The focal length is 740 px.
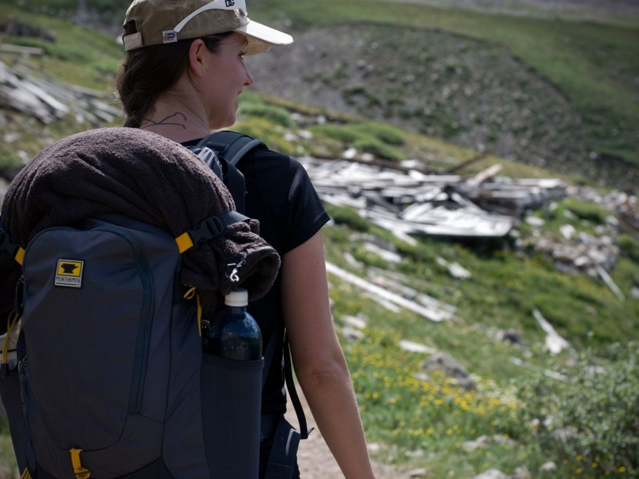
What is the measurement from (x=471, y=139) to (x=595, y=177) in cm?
802

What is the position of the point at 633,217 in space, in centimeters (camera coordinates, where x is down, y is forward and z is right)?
(-85, 2917, 1227)

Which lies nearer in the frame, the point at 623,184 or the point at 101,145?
the point at 101,145

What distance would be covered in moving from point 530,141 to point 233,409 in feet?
162

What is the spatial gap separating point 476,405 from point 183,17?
7.42 meters

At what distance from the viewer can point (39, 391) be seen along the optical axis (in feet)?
5.88

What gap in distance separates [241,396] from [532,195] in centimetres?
2485

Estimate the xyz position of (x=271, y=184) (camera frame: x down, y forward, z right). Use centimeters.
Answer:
(-15, 211, -14)

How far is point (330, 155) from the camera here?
1066 inches

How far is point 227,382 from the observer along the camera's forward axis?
71.5 inches

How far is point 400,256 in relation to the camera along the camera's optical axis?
19.1 m

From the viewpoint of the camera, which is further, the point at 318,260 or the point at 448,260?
the point at 448,260

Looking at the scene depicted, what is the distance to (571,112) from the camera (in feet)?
173

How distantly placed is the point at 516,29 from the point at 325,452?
71479 mm

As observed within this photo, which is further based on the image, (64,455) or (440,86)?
(440,86)

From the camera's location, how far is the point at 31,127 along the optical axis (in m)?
16.3

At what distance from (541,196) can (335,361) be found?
2512 cm

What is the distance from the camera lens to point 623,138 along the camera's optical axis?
2013 inches

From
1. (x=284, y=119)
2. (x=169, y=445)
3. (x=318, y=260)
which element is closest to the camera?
(x=169, y=445)

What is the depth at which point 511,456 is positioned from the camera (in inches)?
279

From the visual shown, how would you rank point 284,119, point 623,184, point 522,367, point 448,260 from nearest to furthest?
point 522,367
point 448,260
point 284,119
point 623,184

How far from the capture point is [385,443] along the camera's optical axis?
7.39 m

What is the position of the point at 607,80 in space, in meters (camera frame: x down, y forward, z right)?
(-13.27, 62.27, 24.03)
